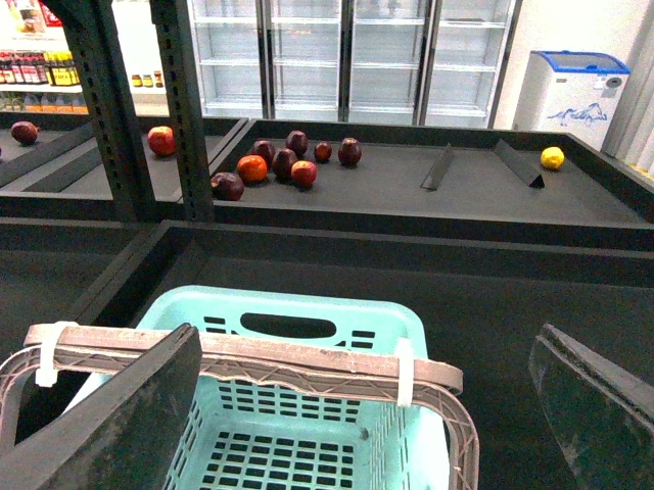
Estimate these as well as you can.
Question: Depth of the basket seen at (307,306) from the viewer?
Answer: 0.436 metres

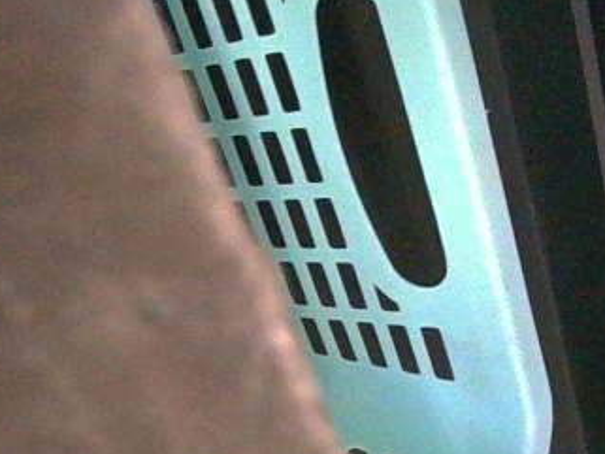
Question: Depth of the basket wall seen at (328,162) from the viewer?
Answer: 0.315 metres

